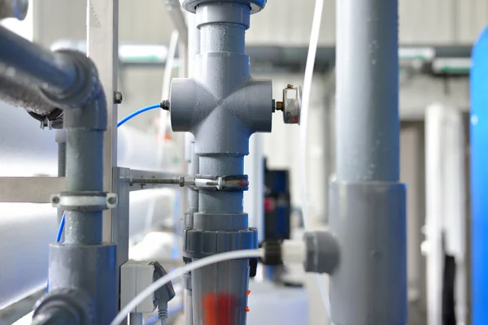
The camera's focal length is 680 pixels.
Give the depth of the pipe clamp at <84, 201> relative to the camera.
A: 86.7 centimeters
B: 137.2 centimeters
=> A: 86.7 centimeters
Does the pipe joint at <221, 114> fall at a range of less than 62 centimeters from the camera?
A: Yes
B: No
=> B: No
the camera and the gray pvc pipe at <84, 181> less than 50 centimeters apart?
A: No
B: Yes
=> A: No
